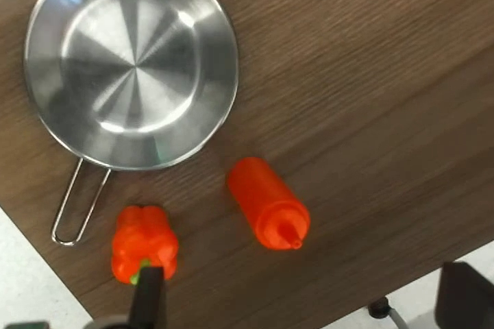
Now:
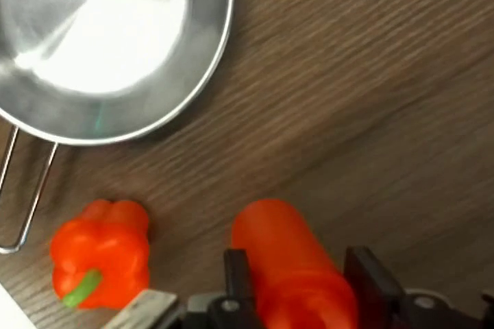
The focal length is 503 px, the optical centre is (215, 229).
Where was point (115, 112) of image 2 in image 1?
[151, 147]
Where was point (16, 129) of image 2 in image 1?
[81, 160]
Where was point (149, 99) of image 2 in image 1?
[175, 138]
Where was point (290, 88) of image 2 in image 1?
[267, 130]
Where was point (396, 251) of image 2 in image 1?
[330, 235]
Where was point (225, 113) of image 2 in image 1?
[222, 146]
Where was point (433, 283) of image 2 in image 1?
[352, 255]
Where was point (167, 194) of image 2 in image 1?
[179, 200]
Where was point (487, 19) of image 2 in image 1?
[390, 90]
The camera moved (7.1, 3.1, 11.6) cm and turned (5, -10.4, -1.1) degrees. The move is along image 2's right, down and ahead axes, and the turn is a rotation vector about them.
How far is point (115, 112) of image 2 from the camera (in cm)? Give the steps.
Same point in image 1: (151, 147)
Lens distortion: small
With the camera's turn undone = (151, 147) rotated by (-5, 10.4, 1.1) degrees = (244, 192)
Parallax in x = 244 - 115 = 129 px
Pixels from centre = 244 - 215 = 29 px
Depth = (focal length * move right - pixels from centre * move ahead) / parallax = (503 * 7.1 - 29 * 11.6) / 129 = (3571.3 - 336.4) / 129 = 3234.9 / 129 = 25.1 cm
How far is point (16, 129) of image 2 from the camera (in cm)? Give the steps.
Same point in image 1: (81, 160)
Lens distortion: small
With the camera's turn undone = (81, 160) rotated by (-5, 10.4, 1.1) degrees = (177, 204)
Parallax in x = 177 - 16 = 161 px
Pixels from centre = 177 - 215 = -38 px
Depth = (focal length * move right - pixels from centre * move ahead) / parallax = (503 * 7.1 - (-38) * 11.6) / 161 = (3571.3 - (-440.8)) / 161 = 4012.1 / 161 = 24.9 cm
